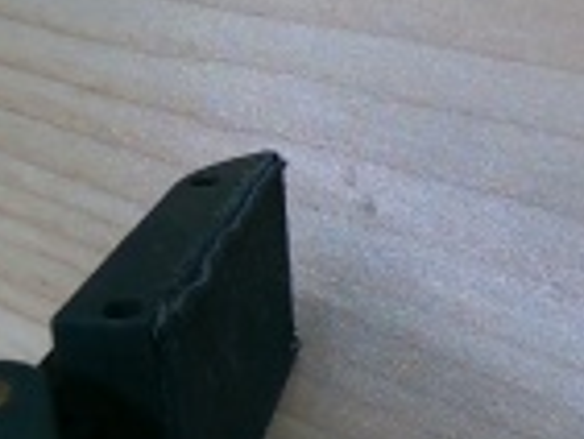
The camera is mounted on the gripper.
Please report the distance between the lens and pixel (122, 341).
A. 0.6 inches
B. 1.2 inches
C. 5.6 inches
D. 2.6 inches
-> D
Between pixel (238, 55) and pixel (561, 358), what's closest to the camera?
A. pixel (561, 358)
B. pixel (238, 55)
-> A
Distance between pixel (105, 151) and pixel (225, 242) please
A. 6.5 inches
B. 2.1 inches
C. 3.7 inches
D. 11.5 inches
-> B
If I drew a straight line from pixel (561, 358) to pixel (238, 55), how long would it be?
A. 8.3 inches
B. 15.3 inches
C. 4.5 inches
D. 2.4 inches
-> D
Is pixel (105, 151) set back farther from the camera than pixel (225, 242)?
A. No
B. Yes
-> B
Depth reading at pixel (540, 254)?
A. 4.3 inches
B. 6.4 inches
C. 14.8 inches
D. 9.8 inches
-> A
